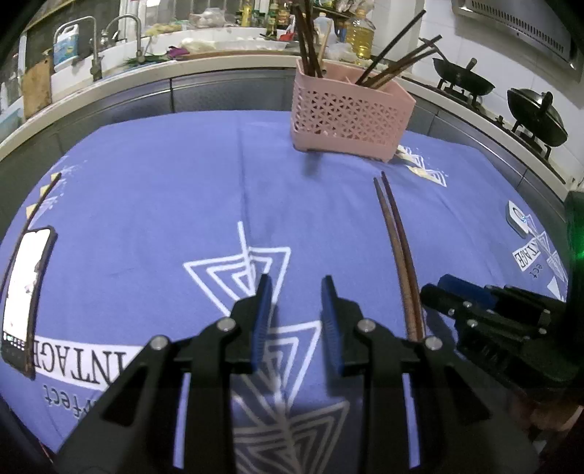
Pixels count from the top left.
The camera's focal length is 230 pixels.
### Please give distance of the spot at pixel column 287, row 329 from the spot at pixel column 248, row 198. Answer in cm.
12.6

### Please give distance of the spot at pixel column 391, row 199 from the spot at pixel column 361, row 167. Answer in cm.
6.7

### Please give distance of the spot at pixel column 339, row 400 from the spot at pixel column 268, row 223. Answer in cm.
14.8

